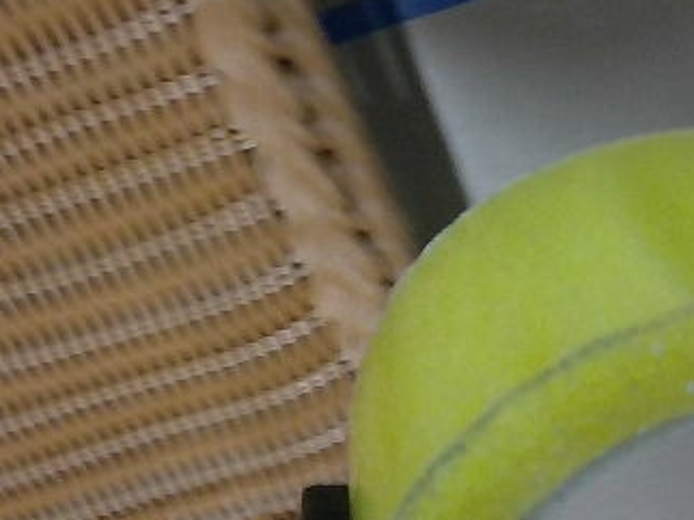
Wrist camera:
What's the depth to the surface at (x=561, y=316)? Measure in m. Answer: 0.113 m.
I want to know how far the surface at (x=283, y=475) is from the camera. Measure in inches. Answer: 13.2 in from the camera.
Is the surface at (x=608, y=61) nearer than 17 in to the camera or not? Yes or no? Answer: yes
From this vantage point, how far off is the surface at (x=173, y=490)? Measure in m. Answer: Approximately 0.341 m.
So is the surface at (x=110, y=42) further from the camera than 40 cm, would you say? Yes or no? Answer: no
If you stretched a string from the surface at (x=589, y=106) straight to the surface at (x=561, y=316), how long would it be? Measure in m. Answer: Best guess: 0.181 m.
